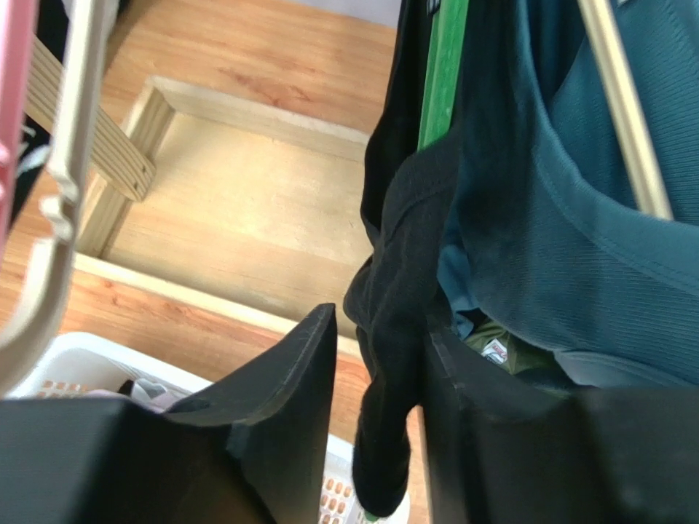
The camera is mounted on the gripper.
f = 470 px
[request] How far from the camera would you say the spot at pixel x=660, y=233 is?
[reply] ~138 millimeters.
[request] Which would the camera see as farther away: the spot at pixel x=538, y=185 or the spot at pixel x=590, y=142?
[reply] The spot at pixel x=538, y=185.
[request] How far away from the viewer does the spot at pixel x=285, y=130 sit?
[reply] ~548 millimeters.
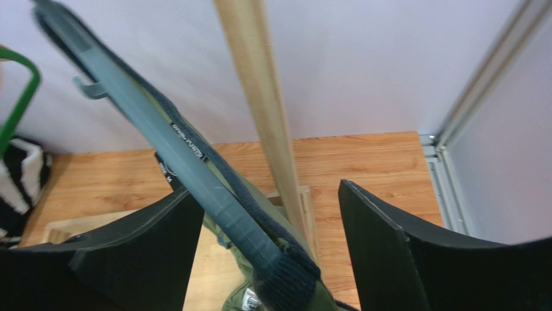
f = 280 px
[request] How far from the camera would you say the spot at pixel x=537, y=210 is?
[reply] ~392 millimeters.
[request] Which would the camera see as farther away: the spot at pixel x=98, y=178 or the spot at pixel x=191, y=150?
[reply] The spot at pixel x=98, y=178.
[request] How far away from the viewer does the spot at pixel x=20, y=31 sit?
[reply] ~427 millimeters.
